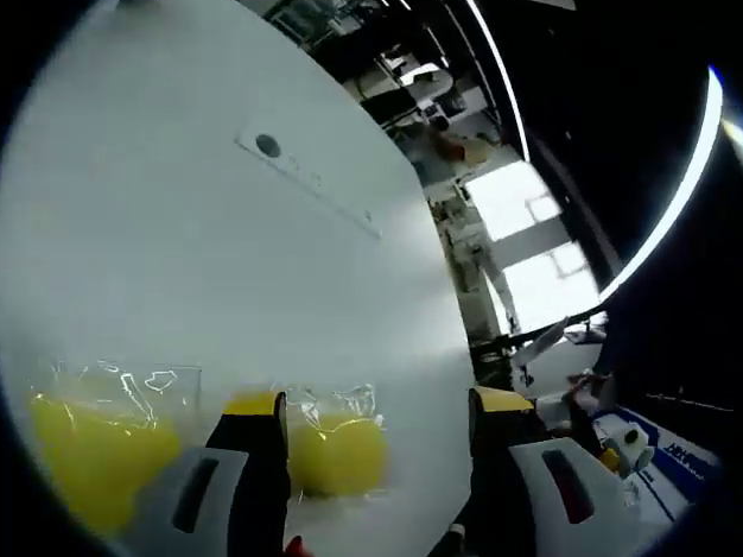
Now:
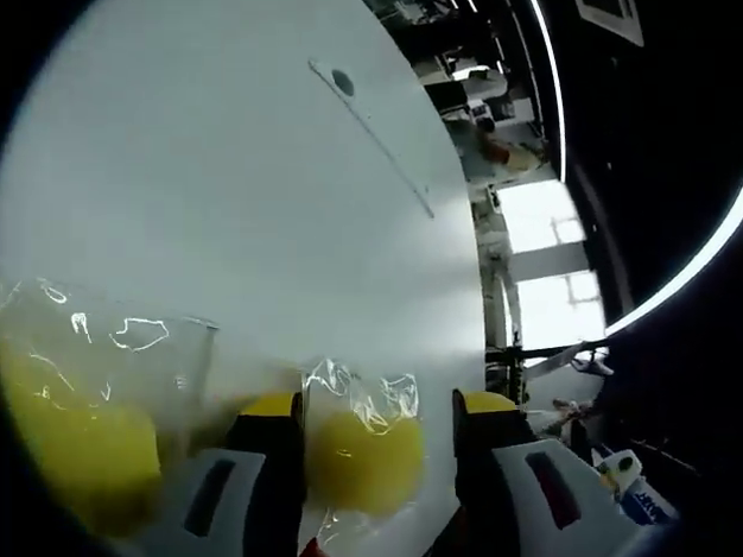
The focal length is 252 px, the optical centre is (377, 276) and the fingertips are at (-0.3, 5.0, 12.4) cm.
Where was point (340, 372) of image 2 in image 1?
[298, 390]
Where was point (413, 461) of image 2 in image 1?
[374, 452]
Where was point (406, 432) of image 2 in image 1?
[364, 431]
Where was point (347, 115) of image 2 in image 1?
[275, 175]
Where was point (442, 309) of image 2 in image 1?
[410, 320]
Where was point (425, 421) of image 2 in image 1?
[389, 421]
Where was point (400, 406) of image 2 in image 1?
[355, 410]
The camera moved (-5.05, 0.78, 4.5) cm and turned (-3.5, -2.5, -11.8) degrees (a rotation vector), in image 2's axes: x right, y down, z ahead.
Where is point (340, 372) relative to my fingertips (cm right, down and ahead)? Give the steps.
Match in image 1: (298, 390)
Lens distortion: too large to triangulate
Depth by eye ≈ 15.8 cm
Right of the camera ≈ -2.5 cm
Down from the camera ≈ 6.4 cm
Offset = (right, down, depth) - fingertips = (-2.5, 6.4, 15.8) - (-0.3, 5.0, 12.4) = (-2.2, 1.4, 3.4) cm
Would closing now pinch that exact spot? no
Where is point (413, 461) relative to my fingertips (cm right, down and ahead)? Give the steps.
Match in image 1: (374, 452)
Lens distortion: too large to triangulate
Depth by eye ≈ 14.0 cm
Right of the camera ≈ 2.5 cm
Down from the camera ≈ 12.9 cm
Offset = (right, down, depth) - fingertips = (2.5, 12.9, 14.0) - (-0.3, 5.0, 12.4) = (2.8, 7.9, 1.6) cm
Would closing now pinch that exact spot? no
